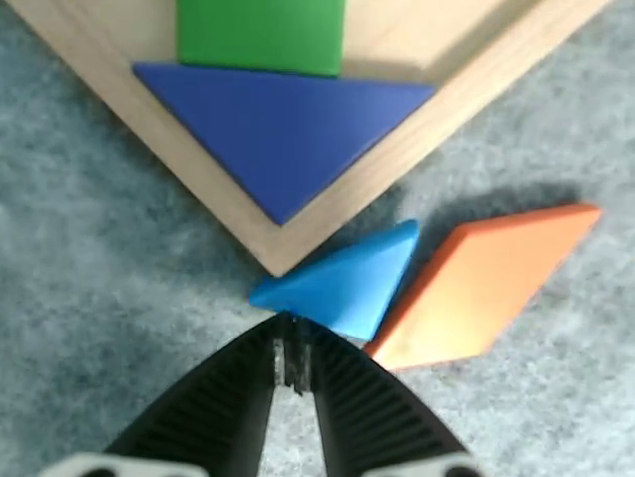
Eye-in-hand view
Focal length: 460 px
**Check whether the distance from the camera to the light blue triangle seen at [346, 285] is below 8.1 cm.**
no

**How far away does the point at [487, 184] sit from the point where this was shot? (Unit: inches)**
I'd say 5 in.

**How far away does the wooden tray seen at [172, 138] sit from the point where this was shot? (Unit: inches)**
Maybe 4 in.

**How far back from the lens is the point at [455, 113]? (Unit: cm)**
Roughly 11 cm.

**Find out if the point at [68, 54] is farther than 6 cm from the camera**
yes

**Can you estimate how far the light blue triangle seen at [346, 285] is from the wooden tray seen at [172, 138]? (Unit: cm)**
They're about 5 cm apart.

